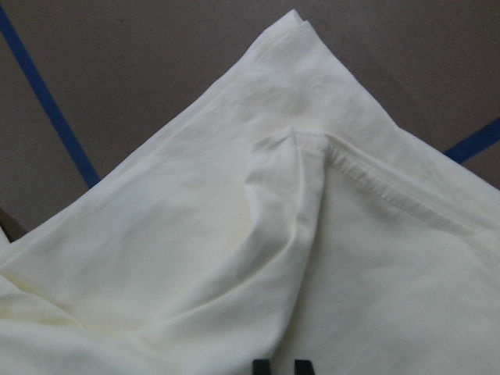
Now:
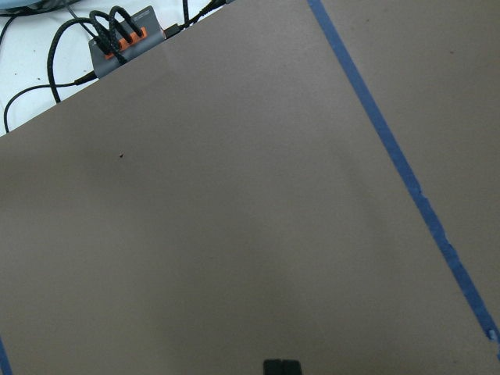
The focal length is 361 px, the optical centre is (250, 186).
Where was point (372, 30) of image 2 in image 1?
out of view
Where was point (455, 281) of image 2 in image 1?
out of view
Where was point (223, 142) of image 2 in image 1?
out of view
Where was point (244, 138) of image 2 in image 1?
out of view
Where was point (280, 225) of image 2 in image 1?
out of view
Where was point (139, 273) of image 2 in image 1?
out of view
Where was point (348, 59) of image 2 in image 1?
out of view
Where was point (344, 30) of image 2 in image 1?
out of view
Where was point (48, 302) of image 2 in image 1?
out of view
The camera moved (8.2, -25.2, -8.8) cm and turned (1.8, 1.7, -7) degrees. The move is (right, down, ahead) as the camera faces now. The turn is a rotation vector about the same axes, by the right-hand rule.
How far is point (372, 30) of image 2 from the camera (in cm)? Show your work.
Match in image 1: out of view, so can't triangulate
Depth by eye ≈ 30.7 cm
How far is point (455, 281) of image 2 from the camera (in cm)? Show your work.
Match in image 1: out of view, so can't triangulate
Depth by eye ≈ 27.5 cm
